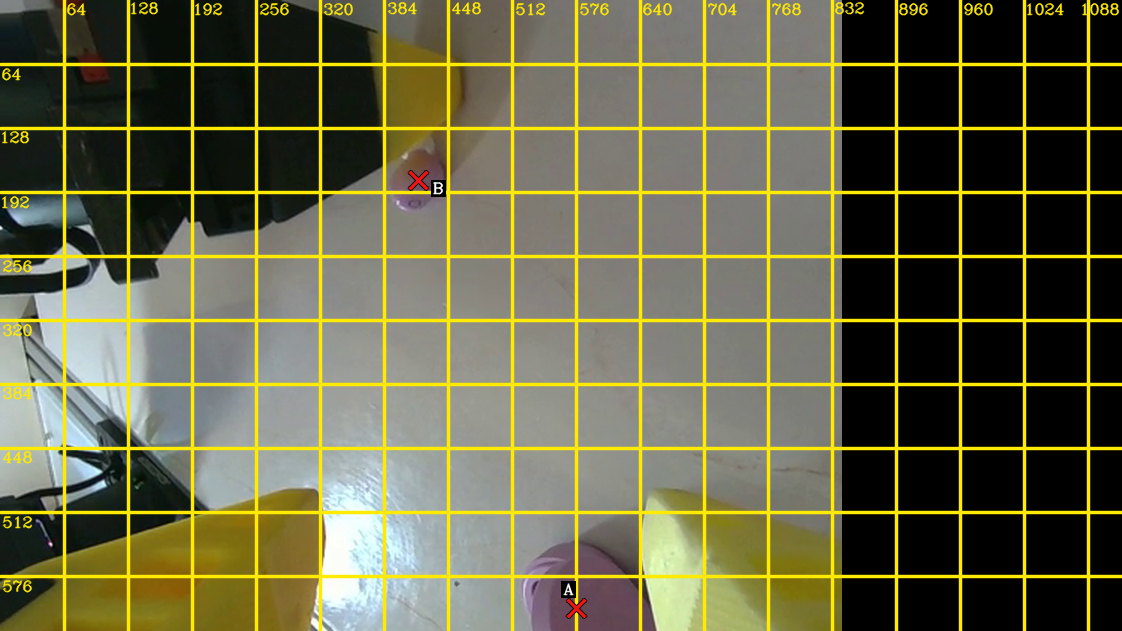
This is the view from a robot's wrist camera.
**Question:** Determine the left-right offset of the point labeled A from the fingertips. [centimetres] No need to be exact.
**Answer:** Right by 3 cm.

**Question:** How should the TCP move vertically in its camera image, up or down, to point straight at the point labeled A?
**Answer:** Down.

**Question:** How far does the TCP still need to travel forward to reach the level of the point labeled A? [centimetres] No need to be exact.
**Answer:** 5 cm.

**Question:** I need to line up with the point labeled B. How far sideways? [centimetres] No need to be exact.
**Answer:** Left by 2 cm.

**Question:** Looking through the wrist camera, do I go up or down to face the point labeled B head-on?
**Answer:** Up.

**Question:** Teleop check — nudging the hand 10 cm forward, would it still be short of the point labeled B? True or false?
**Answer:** True.

